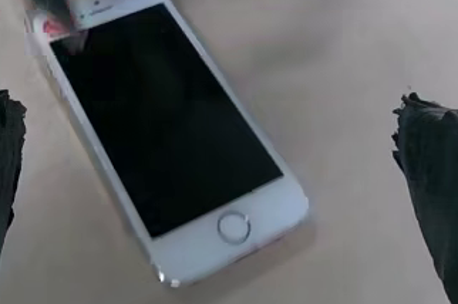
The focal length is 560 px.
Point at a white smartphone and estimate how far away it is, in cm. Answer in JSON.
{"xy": [206, 192], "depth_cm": 19.4}
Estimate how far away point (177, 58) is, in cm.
22.2
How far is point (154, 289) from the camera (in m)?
0.183
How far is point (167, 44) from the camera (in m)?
0.225
